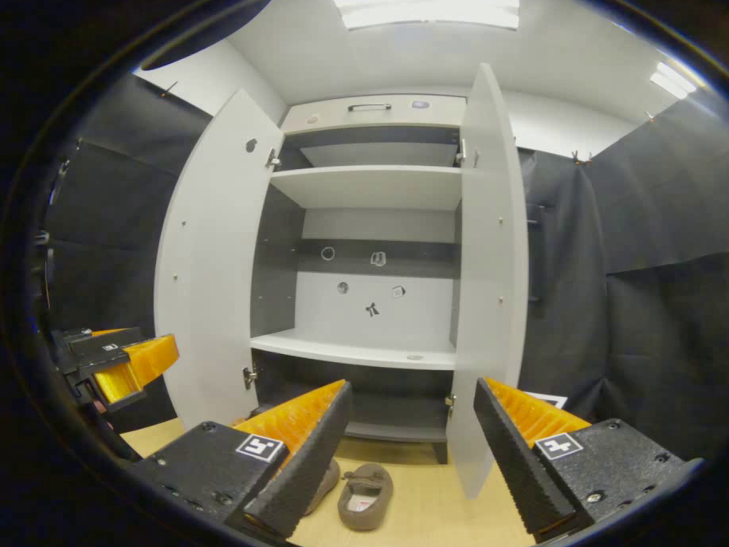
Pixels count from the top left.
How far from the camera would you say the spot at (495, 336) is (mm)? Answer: 234
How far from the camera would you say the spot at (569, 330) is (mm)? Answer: 816
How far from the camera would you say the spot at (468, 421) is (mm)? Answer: 278
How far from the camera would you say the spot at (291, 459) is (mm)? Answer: 68
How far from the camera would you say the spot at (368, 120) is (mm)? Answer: 549
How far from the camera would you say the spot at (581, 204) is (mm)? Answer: 834
